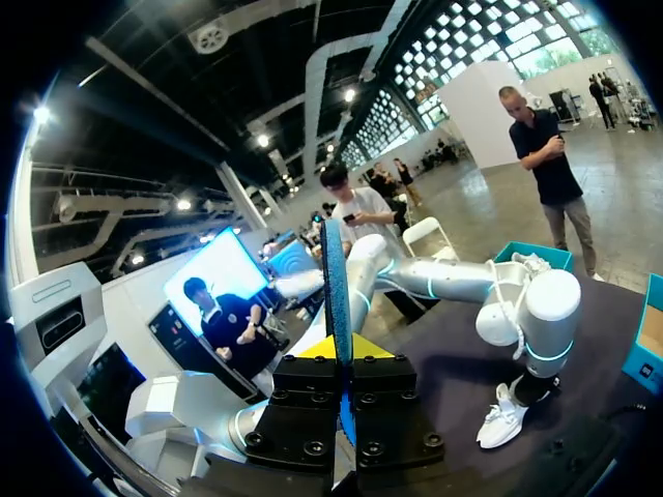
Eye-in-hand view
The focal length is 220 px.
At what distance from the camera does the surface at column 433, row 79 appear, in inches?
174.9 inches
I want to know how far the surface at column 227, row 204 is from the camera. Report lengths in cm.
595.3 centimeters
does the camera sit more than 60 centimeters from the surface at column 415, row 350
yes
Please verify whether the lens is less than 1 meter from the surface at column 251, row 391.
no
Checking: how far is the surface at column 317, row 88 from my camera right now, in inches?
167.6 inches
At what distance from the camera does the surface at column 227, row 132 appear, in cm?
397.4 centimeters
